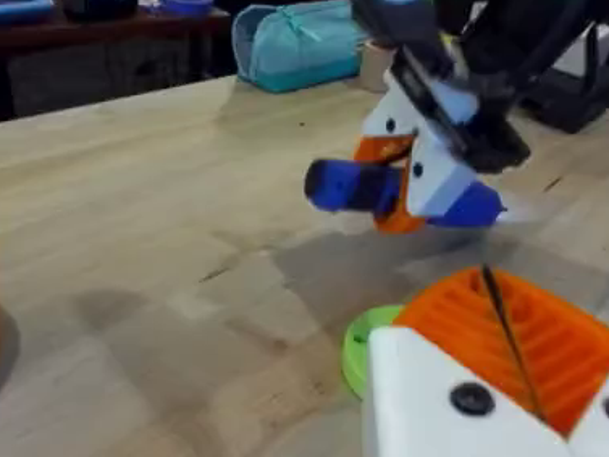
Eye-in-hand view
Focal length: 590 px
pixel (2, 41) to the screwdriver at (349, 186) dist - 82.6 centimetres.
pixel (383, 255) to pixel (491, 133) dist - 15.4 centimetres.
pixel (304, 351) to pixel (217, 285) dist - 8.9 centimetres.
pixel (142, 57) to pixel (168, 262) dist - 205.3 centimetres.
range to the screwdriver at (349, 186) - 39.8 centimetres.
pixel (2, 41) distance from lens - 98.7 centimetres.
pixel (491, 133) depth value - 36.8 centimetres.
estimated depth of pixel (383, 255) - 48.6 centimetres.
